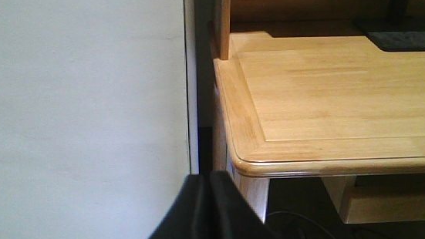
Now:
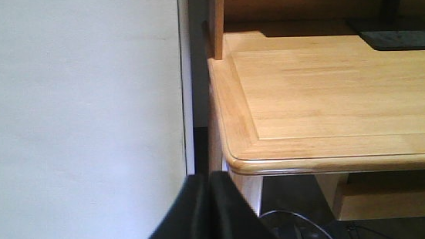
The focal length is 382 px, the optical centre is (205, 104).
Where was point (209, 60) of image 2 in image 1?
[215, 60]
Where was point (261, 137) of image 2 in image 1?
[267, 139]
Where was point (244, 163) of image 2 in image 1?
[251, 164]
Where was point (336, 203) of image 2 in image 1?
[343, 206]
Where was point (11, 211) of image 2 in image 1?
[15, 210]
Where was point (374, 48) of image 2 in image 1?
[381, 49]
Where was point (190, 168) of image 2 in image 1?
[194, 169]
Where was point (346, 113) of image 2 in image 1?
[354, 115]
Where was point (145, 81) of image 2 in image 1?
[150, 81]
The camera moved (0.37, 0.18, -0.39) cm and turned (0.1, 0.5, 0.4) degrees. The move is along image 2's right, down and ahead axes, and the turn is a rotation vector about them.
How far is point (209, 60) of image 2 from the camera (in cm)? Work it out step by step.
In image 1: (215, 60)
Lens distortion: small
Corrected for the turn = (215, 60) rotated by (-0.1, -0.5, -0.4) degrees = (211, 61)
Disparity in x = 211 - 209 = 2 px, too small to triangulate
Estimated depth: about 71.2 cm
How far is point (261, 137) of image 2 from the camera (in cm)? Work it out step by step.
In image 1: (267, 139)
Lens distortion: small
Corrected for the turn = (267, 139) rotated by (-0.1, -0.5, -0.4) degrees = (264, 139)
Disparity in x = 264 - 261 = 3 px, too small to triangulate
Estimated depth: about 45.2 cm
